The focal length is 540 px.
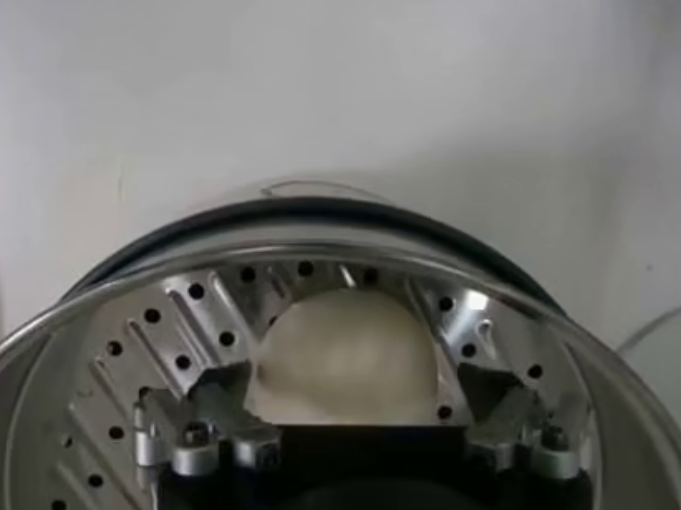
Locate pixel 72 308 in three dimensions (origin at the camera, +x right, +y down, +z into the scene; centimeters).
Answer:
(-9.0, 1.8, 17.9)

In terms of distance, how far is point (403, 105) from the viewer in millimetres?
369

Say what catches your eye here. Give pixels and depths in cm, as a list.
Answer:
- round cream-white steamed baozi [345,356]: 23.1 cm

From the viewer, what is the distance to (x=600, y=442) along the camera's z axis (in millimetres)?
267

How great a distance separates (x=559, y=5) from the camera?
1.201 ft

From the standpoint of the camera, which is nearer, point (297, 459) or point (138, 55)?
point (297, 459)

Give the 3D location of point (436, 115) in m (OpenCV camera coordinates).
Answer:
(0.066, -0.096, 0.373)

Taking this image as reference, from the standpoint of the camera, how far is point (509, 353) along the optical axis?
10.44 inches

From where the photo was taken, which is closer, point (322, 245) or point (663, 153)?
point (322, 245)

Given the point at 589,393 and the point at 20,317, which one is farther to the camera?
the point at 20,317

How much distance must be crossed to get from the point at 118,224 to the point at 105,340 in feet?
0.504

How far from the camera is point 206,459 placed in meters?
0.144

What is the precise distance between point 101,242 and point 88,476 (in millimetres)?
169

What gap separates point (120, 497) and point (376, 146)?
0.258 m

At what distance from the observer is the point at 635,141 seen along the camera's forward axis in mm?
393

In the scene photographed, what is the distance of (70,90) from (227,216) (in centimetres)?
22.0

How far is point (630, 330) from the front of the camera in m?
0.427

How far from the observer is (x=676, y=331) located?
0.429m
